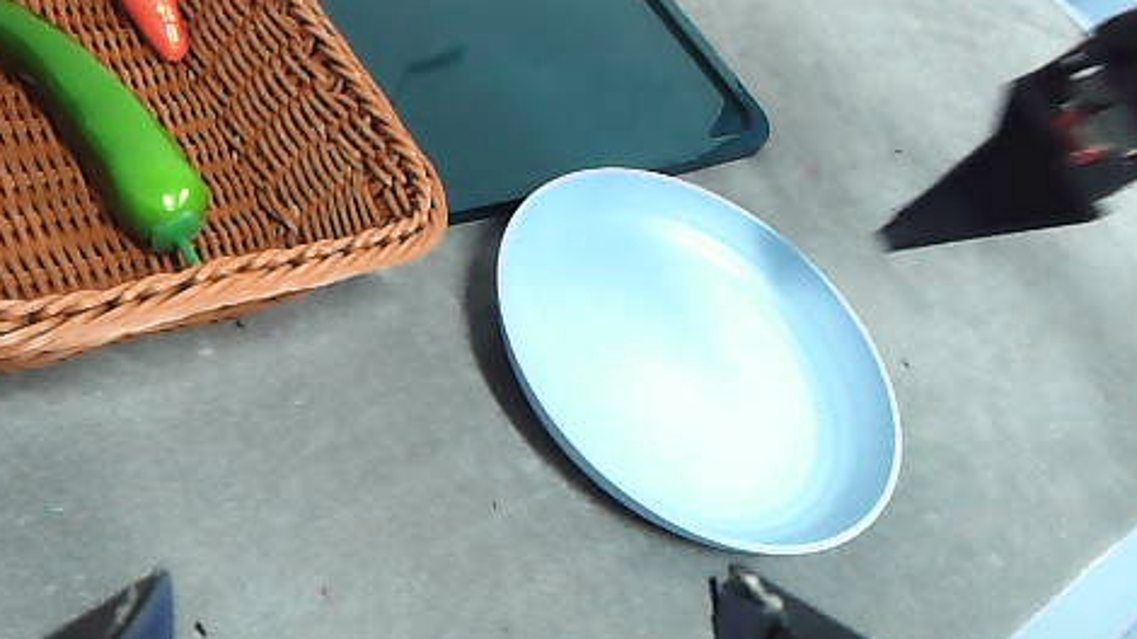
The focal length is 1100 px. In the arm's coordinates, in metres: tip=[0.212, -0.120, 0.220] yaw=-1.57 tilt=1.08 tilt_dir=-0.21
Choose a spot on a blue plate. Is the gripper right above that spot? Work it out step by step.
Blue plate: pixel (695, 357)
Spot straight below the gripper: below the image
Error right in the image ≈ 0.195 m
Error up in the image ≈ 0.259 m
Image right, in the arm's axes = (cos(yaw), sin(yaw)) = (cos(-1.57), sin(-1.57)) = (0.001, -1.000)
Image up, in the arm's axes = (-sin(yaw), cos(yaw)) = (1.000, 0.001)
Move = error right × image right + error up × image up = 0.195 × (0.001, -1.000) + 0.259 × (1.000, 0.001) = (0.259, -0.195) m
New position = tip + move = (0.212, -0.120) + (0.259, -0.195) = (0.471, -0.315) m
Length of the move = √(0.259² + (-0.195)²) = 0.324 m
Lined up (within 0.02 m)? 0.324 ≥ 0.02, so no
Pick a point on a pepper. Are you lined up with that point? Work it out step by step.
Pepper: pixel (56, 88)
Spot straight below the gripper: below the image
Error right in the image ≈ -0.088 m
Error up in the image ≈ 0.265 m
Image right, in the arm's axes = (cos(yaw), sin(yaw)) = (cos(-1.57), sin(-1.57)) = (0.001, -1.000)
Image up, in the arm's axes = (-sin(yaw), cos(yaw)) = (1.000, 0.001)
Move = error right × image right + error up × image up = -0.088 × (0.001, -1.000) + 0.265 × (1.000, 0.001) = (0.265, 0.088) m
New position = tip + move = (0.212, -0.120) + (0.265, 0.088) = (0.477, -0.032) m
Length of the move = √(0.265² + 0.088²) = 0.279 m
Lined up (within 0.02 m)? 0.279 ≥ 0.02, so no
